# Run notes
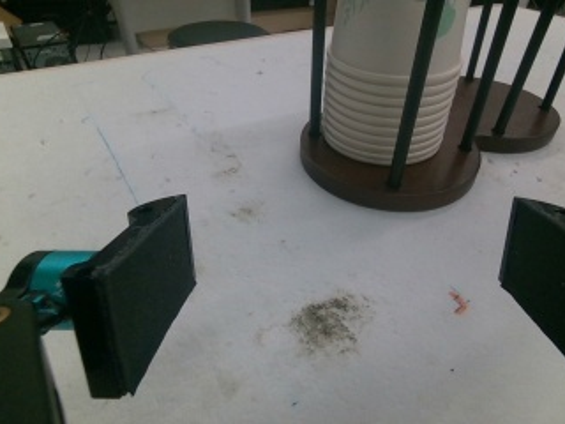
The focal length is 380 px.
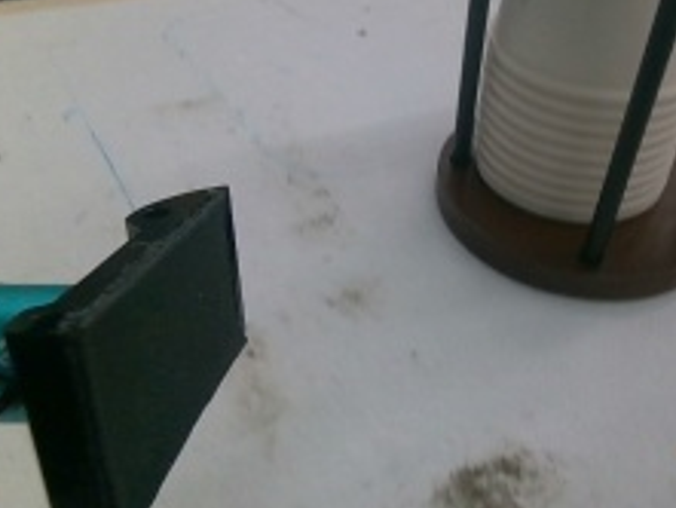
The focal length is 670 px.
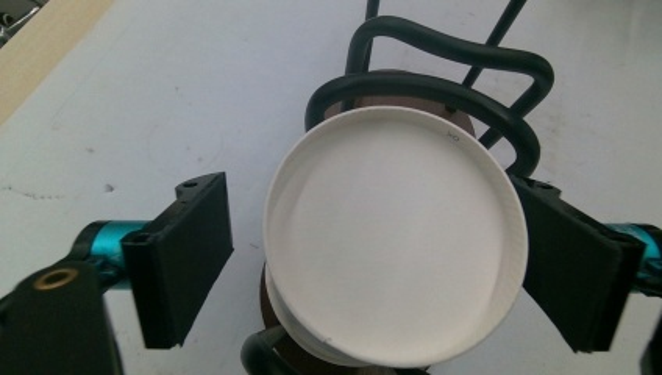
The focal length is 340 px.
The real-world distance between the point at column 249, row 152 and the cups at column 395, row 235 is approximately 17 cm.
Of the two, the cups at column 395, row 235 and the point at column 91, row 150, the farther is the point at column 91, row 150.
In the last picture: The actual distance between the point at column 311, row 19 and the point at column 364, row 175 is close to 25 cm.
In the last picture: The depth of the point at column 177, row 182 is 22 cm.
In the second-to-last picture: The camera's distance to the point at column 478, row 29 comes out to 20 cm.
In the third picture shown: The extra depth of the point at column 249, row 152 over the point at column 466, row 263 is 16 cm.
